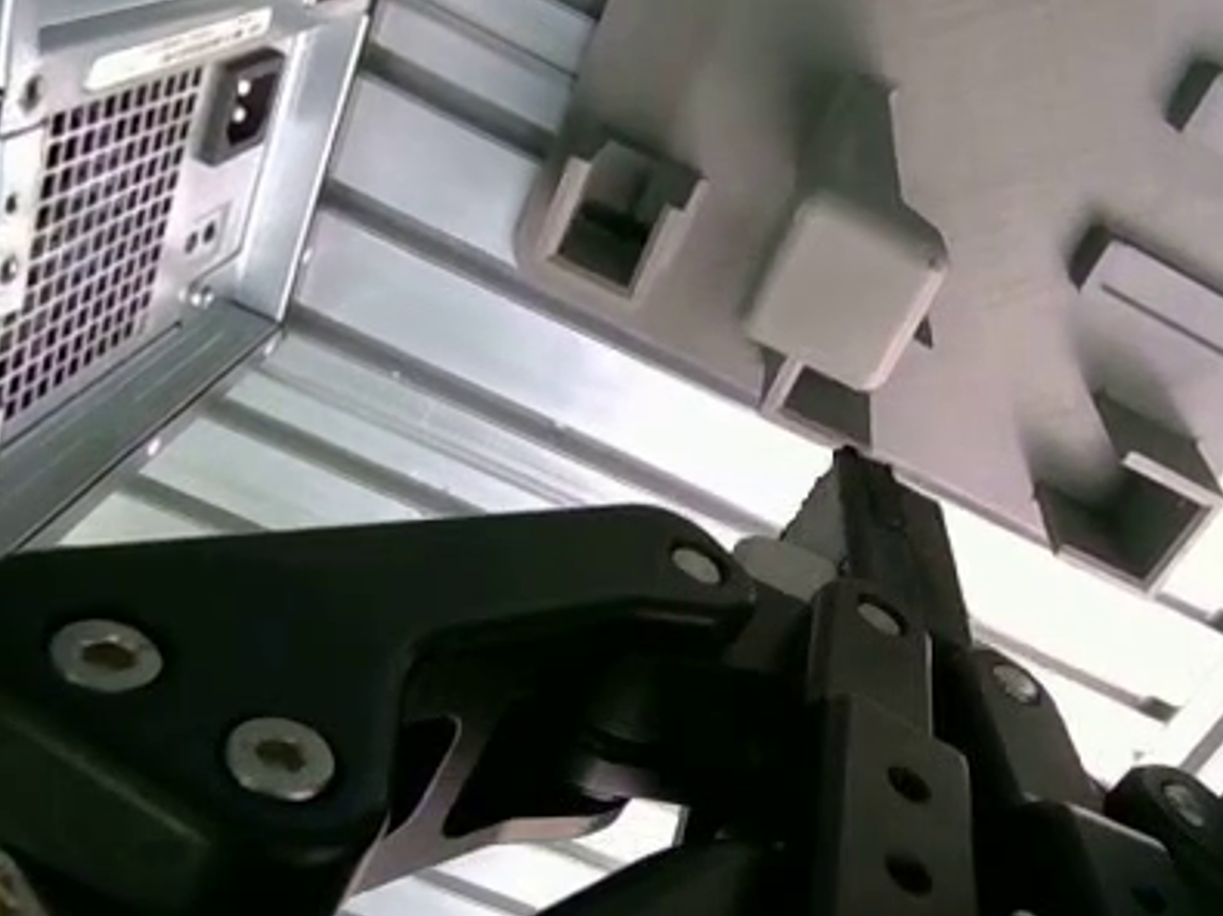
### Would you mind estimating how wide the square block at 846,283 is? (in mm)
approx. 26 millimetres

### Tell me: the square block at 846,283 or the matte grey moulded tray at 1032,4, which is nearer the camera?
the square block

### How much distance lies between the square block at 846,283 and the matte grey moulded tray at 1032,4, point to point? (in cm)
approx. 15.0 centimetres

